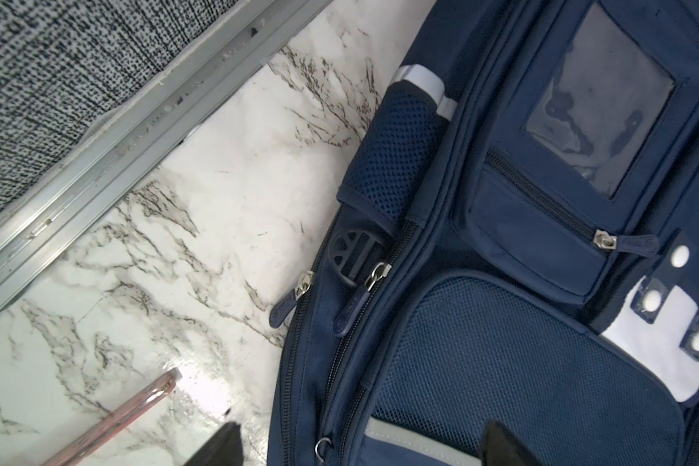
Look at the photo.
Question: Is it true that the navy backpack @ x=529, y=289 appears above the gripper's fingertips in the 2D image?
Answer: Yep

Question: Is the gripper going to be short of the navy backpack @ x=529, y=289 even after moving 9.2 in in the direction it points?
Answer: Nope

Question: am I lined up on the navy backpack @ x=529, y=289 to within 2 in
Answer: Nope

